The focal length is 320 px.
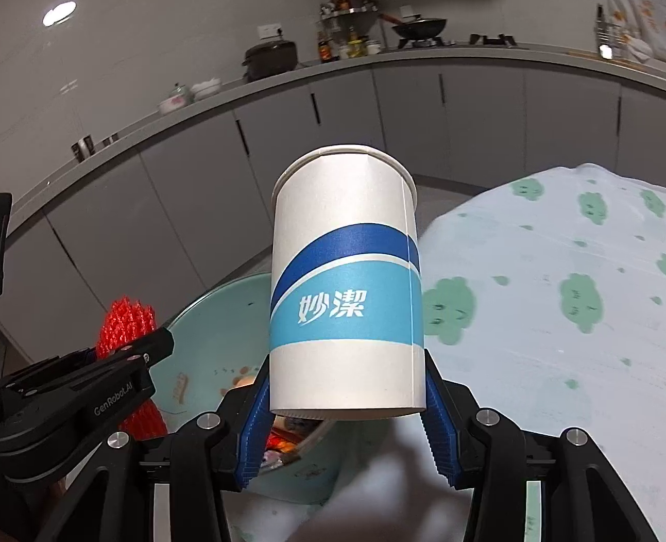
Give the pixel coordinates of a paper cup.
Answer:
(345,292)

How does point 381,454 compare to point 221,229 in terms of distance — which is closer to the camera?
point 381,454

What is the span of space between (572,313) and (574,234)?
12.2 centimetres

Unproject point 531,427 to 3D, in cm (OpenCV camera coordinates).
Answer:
(11.1, 8.8, 13.8)

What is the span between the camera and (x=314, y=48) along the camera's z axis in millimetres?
1762

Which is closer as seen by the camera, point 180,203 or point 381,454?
point 381,454

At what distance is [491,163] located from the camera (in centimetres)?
132.1

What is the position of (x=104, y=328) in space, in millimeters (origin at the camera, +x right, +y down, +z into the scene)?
(-141, 34, 157)

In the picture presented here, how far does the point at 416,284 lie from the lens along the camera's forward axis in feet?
0.332

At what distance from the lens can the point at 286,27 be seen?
1.560m

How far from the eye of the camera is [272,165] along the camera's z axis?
1280mm

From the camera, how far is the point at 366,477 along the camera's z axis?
14.4 centimetres

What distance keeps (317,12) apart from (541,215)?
86.33 inches

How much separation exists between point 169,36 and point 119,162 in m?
0.912

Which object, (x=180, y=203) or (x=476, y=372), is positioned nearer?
(x=476, y=372)

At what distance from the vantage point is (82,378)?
9.1 centimetres

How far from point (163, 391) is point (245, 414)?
9.91 inches

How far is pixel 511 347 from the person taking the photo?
0.606 ft
